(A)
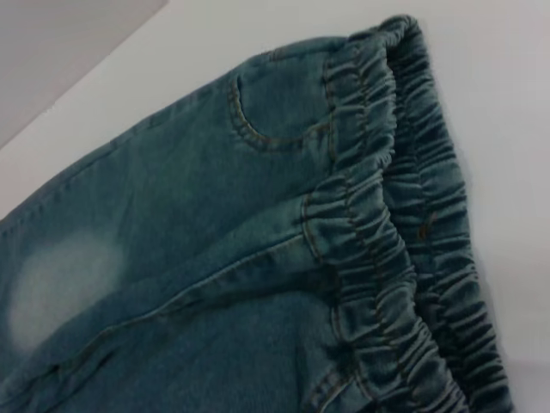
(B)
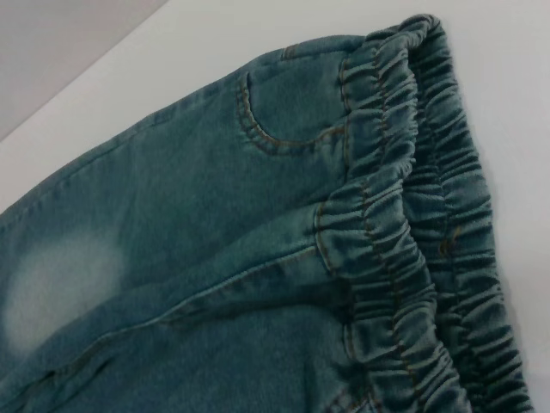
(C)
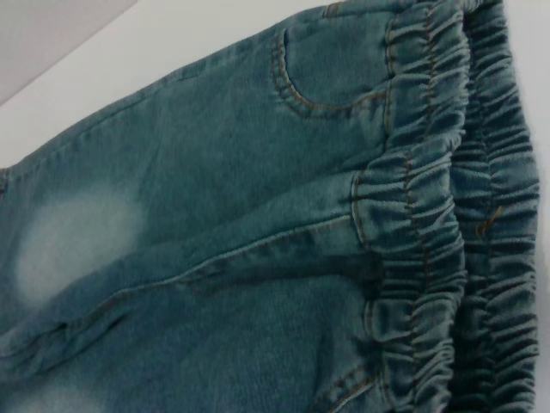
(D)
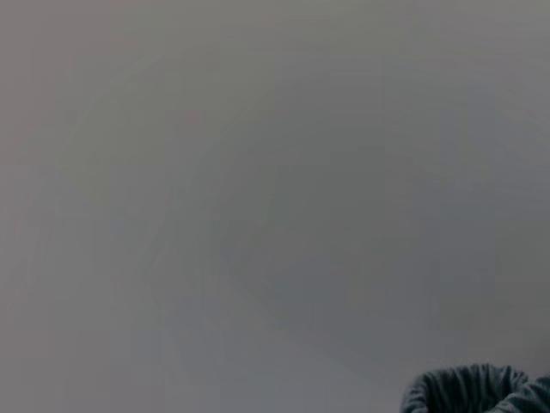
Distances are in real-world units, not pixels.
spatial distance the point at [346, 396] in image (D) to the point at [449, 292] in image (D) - 0.11 m
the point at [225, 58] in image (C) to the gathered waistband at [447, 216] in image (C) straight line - 0.22 m
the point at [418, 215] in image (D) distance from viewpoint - 0.33 m
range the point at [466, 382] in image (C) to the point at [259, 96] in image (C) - 0.21 m
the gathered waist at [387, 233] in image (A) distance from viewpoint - 0.25 m
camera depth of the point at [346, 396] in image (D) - 0.38 m
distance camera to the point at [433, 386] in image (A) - 0.22 m
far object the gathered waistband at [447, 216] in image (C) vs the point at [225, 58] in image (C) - the point at [225, 58] in image (C)
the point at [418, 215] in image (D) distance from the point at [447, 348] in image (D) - 0.09 m
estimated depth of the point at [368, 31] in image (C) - 0.29 m
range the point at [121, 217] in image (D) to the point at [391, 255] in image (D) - 0.19 m
